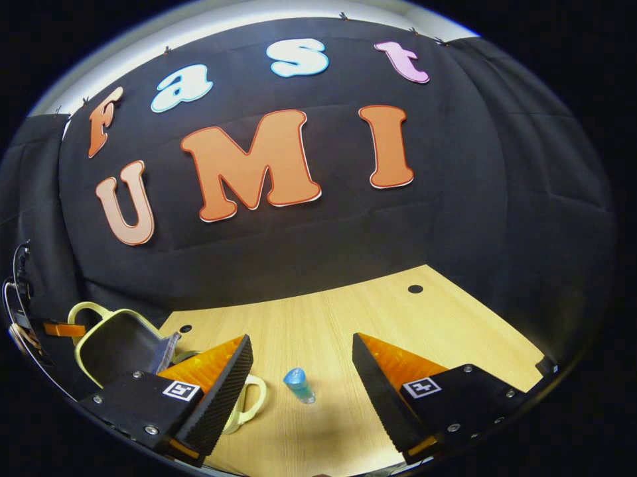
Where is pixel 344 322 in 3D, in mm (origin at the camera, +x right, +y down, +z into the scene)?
(81, 281, 586)

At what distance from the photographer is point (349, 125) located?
0.536 m

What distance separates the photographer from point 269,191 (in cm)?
57.1

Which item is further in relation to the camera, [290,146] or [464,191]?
[464,191]

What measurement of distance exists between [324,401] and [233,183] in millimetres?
657

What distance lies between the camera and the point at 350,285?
0.773 metres

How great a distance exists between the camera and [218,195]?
54.7 cm

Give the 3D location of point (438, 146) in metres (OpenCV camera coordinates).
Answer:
(0.435, -0.367, 0.602)

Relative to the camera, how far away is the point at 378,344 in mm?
123

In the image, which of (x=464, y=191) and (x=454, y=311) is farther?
(x=464, y=191)

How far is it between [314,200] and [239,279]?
1.273 feet

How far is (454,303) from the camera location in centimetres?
54.4

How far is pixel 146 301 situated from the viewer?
635 millimetres

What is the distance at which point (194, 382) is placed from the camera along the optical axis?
69mm

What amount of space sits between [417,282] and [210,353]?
0.751m

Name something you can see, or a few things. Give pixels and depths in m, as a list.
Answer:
- table [335, 317]: 0.615 m
- tube [298, 384]: 0.272 m

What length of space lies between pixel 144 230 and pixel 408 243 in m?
0.926

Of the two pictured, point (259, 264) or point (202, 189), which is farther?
point (259, 264)
